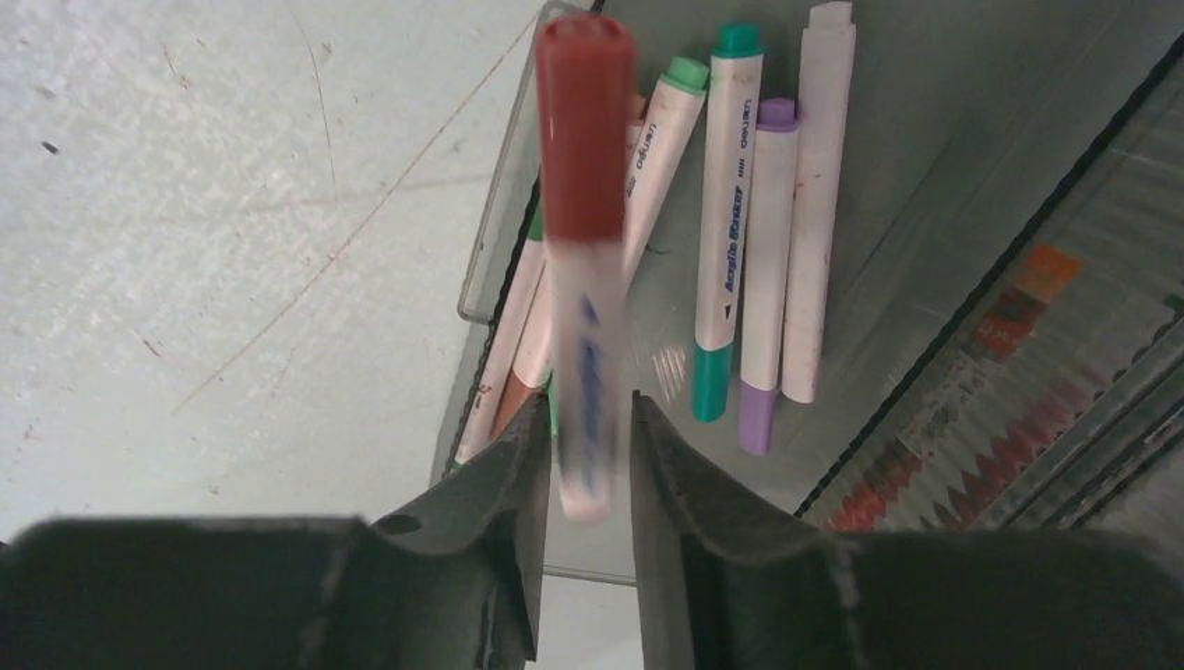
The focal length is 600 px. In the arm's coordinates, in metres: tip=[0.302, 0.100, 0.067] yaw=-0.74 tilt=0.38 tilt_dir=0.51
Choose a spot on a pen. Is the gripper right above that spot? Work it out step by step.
Pen: at (585, 42)
Spot straight below the gripper: (590, 403)
Gap right in the image ≈ -0.003 m
Gap up in the image ≈ 0.084 m
Image right, in the arm's axes = (cos(yaw), sin(yaw)) = (cos(-0.74), sin(-0.74)) = (0.738, -0.674)
Image up, in the arm's axes = (-sin(yaw), cos(yaw)) = (0.674, 0.738)
Move = gap right × image right + gap up × image up = -0.003 × (0.738, -0.674) + 0.084 × (0.674, 0.738) = (0.054, 0.064) m
Goal = tip + move = (0.302, 0.100) + (0.054, 0.064) = (0.356, 0.164) m
Length of the move = √(0.054² + 0.064²) = 0.084 m
Lined up (within 0.02 m)? 0.084 ≥ 0.02, so no
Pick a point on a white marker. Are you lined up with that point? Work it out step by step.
White marker: at (828, 38)
Spot straight below the gripper: (590, 403)
Gap right in the image ≈ 0.067 m
Gap up in the image ≈ 0.078 m
Image right, in the arm's axes = (cos(yaw), sin(yaw)) = (cos(-0.74), sin(-0.74)) = (0.738, -0.674)
Image up, in the arm's axes = (-sin(yaw), cos(yaw)) = (0.674, 0.738)
Move = gap right × image right + gap up × image up = 0.067 × (0.738, -0.674) + 0.078 × (0.674, 0.738) = (0.102, 0.012) m
Goal = tip + move = (0.302, 0.100) + (0.102, 0.012) = (0.404, 0.112) m
Length of the move = √(0.102² + 0.012²) = 0.103 m
Lined up (within 0.02 m)? 0.103 ≥ 0.02, so no
